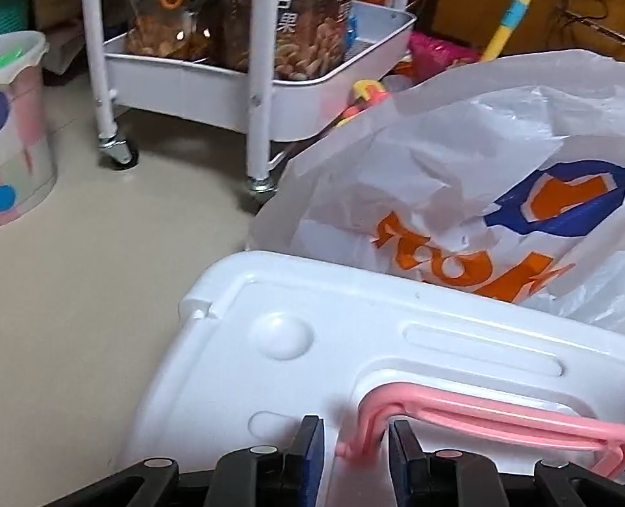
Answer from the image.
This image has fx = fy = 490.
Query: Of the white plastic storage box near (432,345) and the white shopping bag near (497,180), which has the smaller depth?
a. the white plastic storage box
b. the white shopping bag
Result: a.
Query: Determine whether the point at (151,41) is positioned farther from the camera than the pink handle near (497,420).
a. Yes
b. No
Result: a.
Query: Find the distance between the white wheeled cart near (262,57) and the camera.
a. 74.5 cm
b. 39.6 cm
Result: b.
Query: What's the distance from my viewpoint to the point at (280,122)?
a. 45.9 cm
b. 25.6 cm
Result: a.
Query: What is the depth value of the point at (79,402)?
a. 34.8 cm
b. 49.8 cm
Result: a.
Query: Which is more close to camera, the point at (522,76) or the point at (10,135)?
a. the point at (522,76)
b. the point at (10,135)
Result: a.
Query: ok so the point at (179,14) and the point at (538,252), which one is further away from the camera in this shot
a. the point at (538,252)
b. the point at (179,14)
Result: b.
